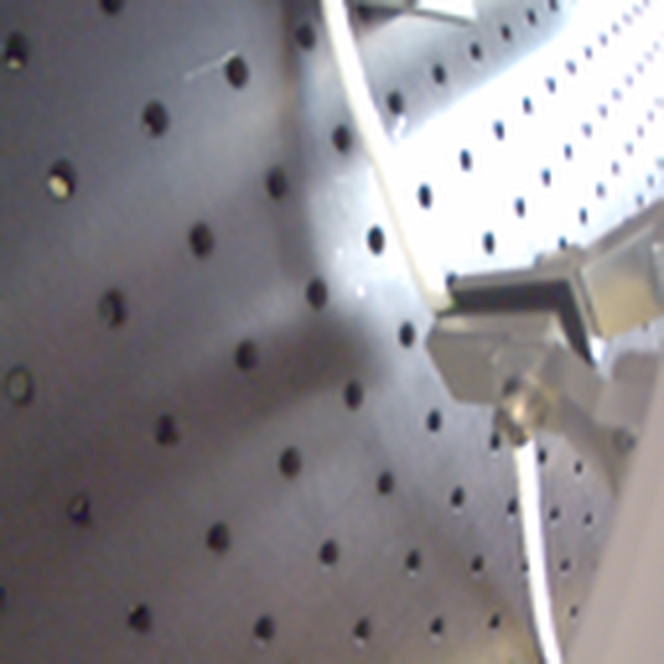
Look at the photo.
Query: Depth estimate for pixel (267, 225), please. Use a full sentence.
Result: Relative to the camera, pixel (267, 225) sits at a depth of 139 mm.
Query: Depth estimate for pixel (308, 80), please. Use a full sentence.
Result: Relative to the camera, pixel (308, 80) sits at a depth of 145 mm.
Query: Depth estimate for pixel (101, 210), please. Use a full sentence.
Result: Relative to the camera, pixel (101, 210) sits at a depth of 113 mm.
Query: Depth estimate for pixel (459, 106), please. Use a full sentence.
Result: Relative to the camera, pixel (459, 106) sits at a depth of 182 mm.
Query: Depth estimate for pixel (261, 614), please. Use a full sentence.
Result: Relative to the camera, pixel (261, 614) sits at a depth of 141 mm.
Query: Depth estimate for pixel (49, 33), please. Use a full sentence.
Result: Relative to the camera, pixel (49, 33) sits at a depth of 104 mm.
